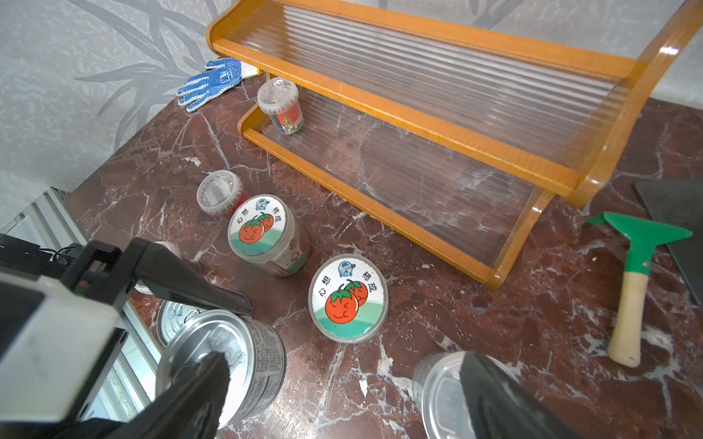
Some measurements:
Relative to the gripper, how far over to the left or right is the green scraper in inches? Round it. Reply in plain English. -> The sideways correction needed to align the end effector with the green scraper is 12 inches to the right.
Is the green scraper beyond where the jaws end up after a 20 inches advance along their pointing direction? Return a boolean. -> false
Is the short labelled tin at x=216, y=331 less than 2.3 inches from the gripper's fingertips? Return a boolean. -> false
